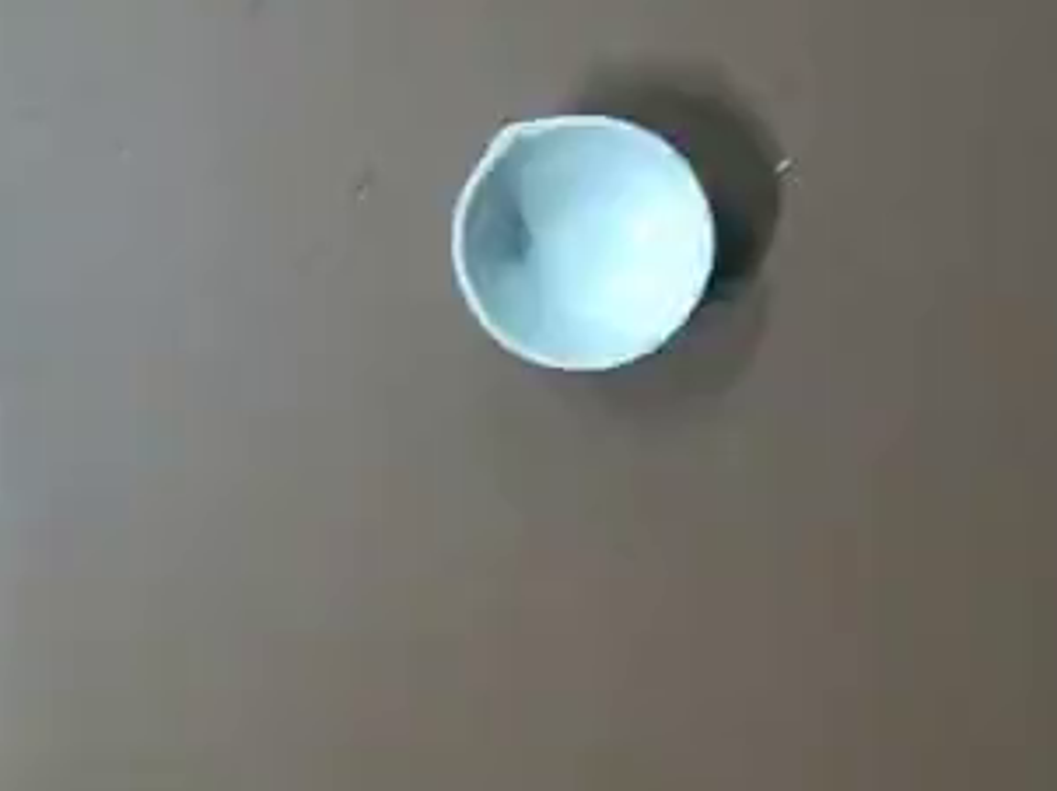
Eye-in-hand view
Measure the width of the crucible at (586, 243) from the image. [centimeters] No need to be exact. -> 7 cm.
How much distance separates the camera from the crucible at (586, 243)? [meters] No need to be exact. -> 0.36 m.
